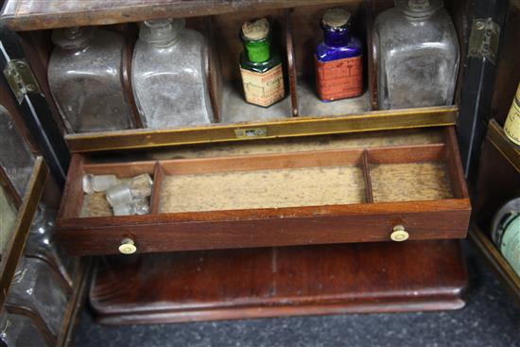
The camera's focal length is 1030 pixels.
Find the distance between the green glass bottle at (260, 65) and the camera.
0.852 m.

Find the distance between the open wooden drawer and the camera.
0.876 m.

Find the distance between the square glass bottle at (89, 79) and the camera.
0.841 m.

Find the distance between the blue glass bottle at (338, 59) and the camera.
0.850 m.

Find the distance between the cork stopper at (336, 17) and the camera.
0.828 m.

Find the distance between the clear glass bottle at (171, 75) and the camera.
0.836 m.

